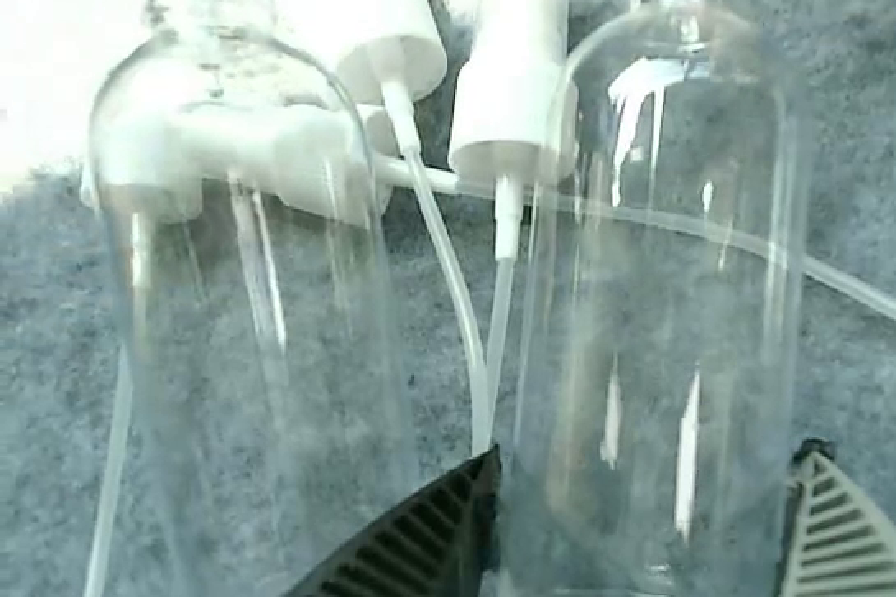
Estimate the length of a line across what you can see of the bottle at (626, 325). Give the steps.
Physical size: about 4.8 cm
Endpoints: (525, 315), (795, 343)
Size in pixels = sqrt((795 - 525)^2 + (343 - 315)^2) = 271 px
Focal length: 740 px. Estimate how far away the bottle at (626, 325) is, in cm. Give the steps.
Distance from the camera = focal length * physical size / size in pixels = 740 * 4.8 / 271 = 13.1 cm
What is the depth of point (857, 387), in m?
0.129
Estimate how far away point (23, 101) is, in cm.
18.3
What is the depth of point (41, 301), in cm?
17.5
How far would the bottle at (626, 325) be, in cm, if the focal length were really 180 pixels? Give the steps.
Distance from the camera = focal length * physical size / size in pixels = 180 * 4.8 / 271 = 3.2 cm
